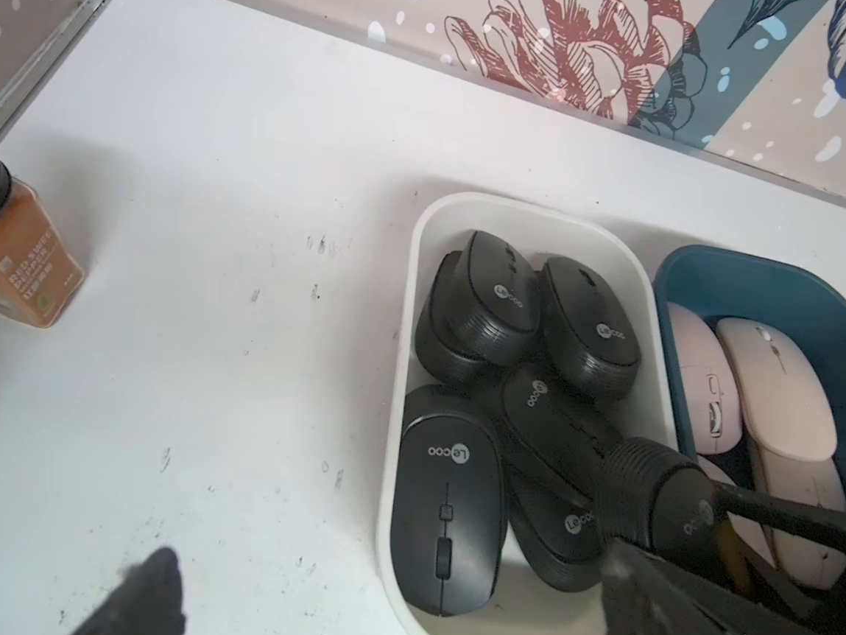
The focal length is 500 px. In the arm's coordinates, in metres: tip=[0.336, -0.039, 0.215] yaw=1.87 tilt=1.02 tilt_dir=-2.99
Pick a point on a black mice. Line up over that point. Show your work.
Black mice: pixel (448, 491)
Going straight down, the gripper lands at: (304, 589)
Gap right in the image ≈ 0.062 m
Gap up in the image ≈ 0.037 m
Image right, in the arm's axes = (cos(yaw), sin(yaw)) = (cos(1.87), sin(1.87)) = (-0.295, 0.956)
Image up, in the arm's axes = (-sin(yaw), cos(yaw)) = (-0.956, -0.295)
Move = gap right × image right + gap up × image up = 0.062 × (-0.295, 0.956) + 0.037 × (-0.956, -0.295) = (-0.054, 0.048) m
Goal = tip + move = (0.336, -0.039) + (-0.054, 0.048) = (0.282, 0.009) m
Length of the move = √((-0.054)² + 0.048²) = 0.072 m
Lined up already (within 0.02 m)? 0.072 ≥ 0.02, so no
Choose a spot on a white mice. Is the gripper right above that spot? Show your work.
White mice: pixel (787, 415)
Going straight down, the gripper lands at: (304, 589)
Gap right in the image ≈ 0.308 m
Gap up in the image ≈ 0.091 m
Image right, in the arm's axes = (cos(yaw), sin(yaw)) = (cos(1.87), sin(1.87)) = (-0.295, 0.956)
Image up, in the arm's axes = (-sin(yaw), cos(yaw)) = (-0.956, -0.295)
Move = gap right × image right + gap up × image up = 0.308 × (-0.295, 0.956) + 0.091 × (-0.956, -0.295) = (-0.178, 0.268) m
Goal = tip + move = (0.336, -0.039) + (-0.178, 0.268) = (0.158, 0.229) m
Length of the move = √((-0.178)² + 0.268²) = 0.322 m
Lined up (within 0.02 m)? 0.322 ≥ 0.02, so no
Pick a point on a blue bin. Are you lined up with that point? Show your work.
Blue bin: pixel (724, 283)
Going straight down, the gripper lands at: (304, 589)
Gap right in the image ≈ 0.296 m
Gap up in the image ≈ 0.186 m
Image right, in the arm's axes = (cos(yaw), sin(yaw)) = (cos(1.87), sin(1.87)) = (-0.295, 0.956)
Image up, in the arm's axes = (-sin(yaw), cos(yaw)) = (-0.956, -0.295)
Move = gap right × image right + gap up × image up = 0.296 × (-0.295, 0.956) + 0.186 × (-0.956, -0.295) = (-0.265, 0.228) m
Goal = tip + move = (0.336, -0.039) + (-0.265, 0.228) = (0.071, 0.189) m
Length of the move = √((-0.265)² + 0.228²) = 0.350 m
Lined up (within 0.02 m)? 0.350 ≥ 0.02, so no
